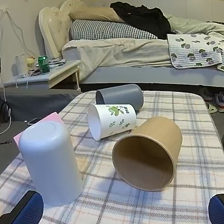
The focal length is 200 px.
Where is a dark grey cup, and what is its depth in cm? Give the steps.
Location: (120, 97)
Edge pixels: (97, 90), (143, 99)
Span in the image = √((143 - 97)² + (99 - 90)²) = 47 px
Real span ≈ 11.1 cm
Depth = focal length × real span / span in the image = 200 × 11.1 / 47 = 47.2 cm
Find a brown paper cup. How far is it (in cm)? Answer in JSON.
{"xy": [147, 157], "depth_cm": 32.8}
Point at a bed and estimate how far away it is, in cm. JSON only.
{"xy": [175, 61], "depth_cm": 138.5}
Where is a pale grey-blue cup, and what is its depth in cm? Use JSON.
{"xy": [49, 162], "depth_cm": 22.2}
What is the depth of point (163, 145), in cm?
23.5
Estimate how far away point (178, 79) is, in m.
1.445
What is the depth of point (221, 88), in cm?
166.1
